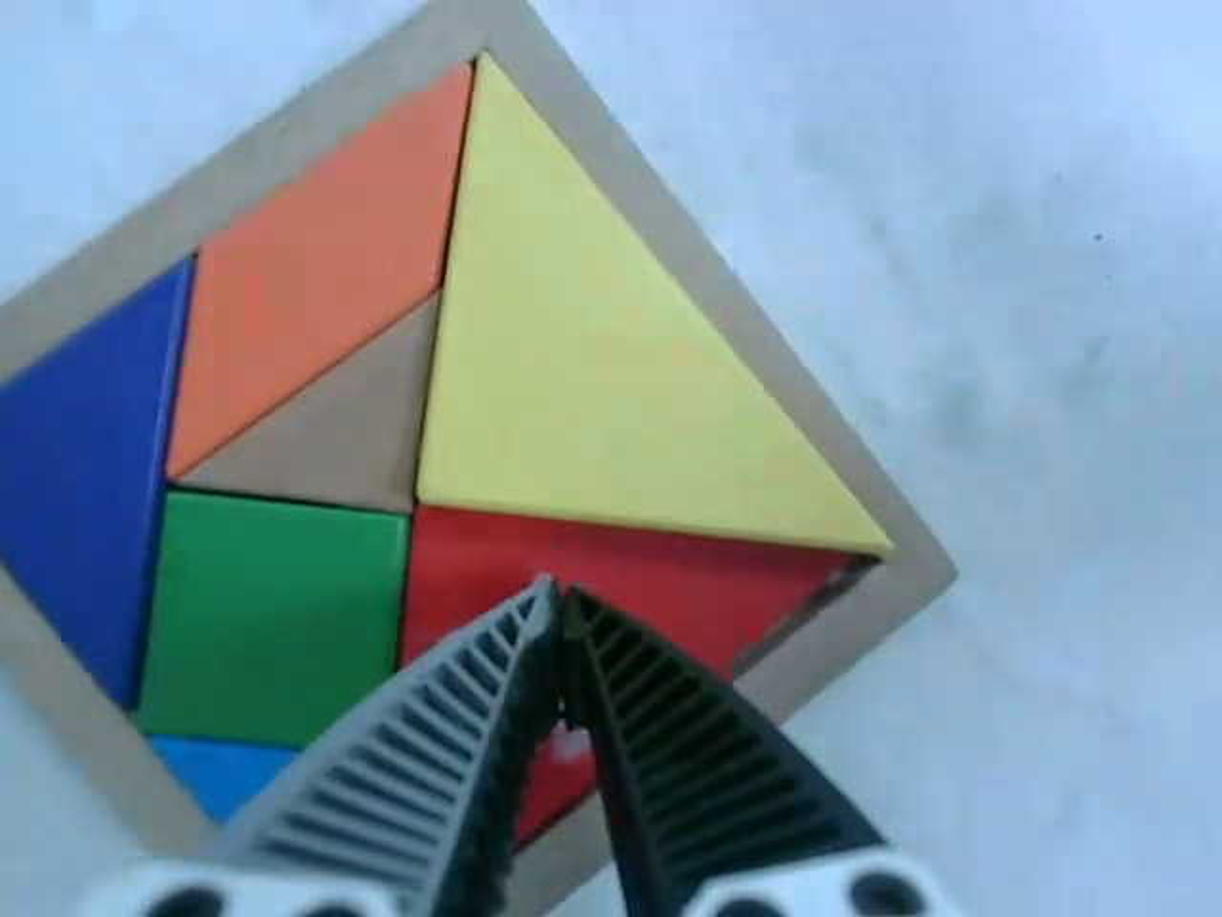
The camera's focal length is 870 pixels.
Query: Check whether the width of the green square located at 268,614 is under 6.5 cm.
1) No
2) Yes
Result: 2) Yes
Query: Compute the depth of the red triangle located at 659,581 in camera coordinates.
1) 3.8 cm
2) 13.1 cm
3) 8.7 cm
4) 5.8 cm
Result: 2) 13.1 cm
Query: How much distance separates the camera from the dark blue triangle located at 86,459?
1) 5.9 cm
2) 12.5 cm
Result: 2) 12.5 cm
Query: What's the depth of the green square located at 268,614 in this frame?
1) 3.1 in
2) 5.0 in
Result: 2) 5.0 in
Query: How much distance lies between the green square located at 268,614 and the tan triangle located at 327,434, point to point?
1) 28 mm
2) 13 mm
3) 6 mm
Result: 1) 28 mm
